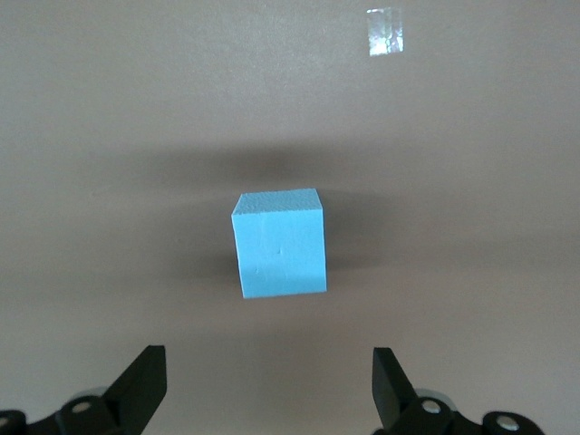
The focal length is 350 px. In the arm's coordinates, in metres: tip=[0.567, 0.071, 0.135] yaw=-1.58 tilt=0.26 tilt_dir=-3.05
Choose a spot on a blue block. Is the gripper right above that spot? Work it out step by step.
Blue block: at (280, 243)
Spot straight below the gripper: (274, 269)
Gap right in the image: about 0.005 m
Gap up in the image: about 0.019 m
Image right, in the arm's axes = (cos(yaw), sin(yaw)) = (cos(-1.58), sin(-1.58)) = (-0.009, -1.000)
Image up, in the arm's axes = (-sin(yaw), cos(yaw)) = (1.000, -0.009)
Move = gap right * image right + gap up * image up = 0.005 * (-0.009, -1.000) + 0.019 * (1.000, -0.009) = (0.019, -0.005) m
Target = tip + move = (0.567, 0.071) + (0.019, -0.005) = (0.586, 0.066) m
Length of the move = sqrt(0.019^2 + (-0.005)^2) = 0.01965 m
Lined up (within 0.02 m)? 0.01965 < 0.02, so yes
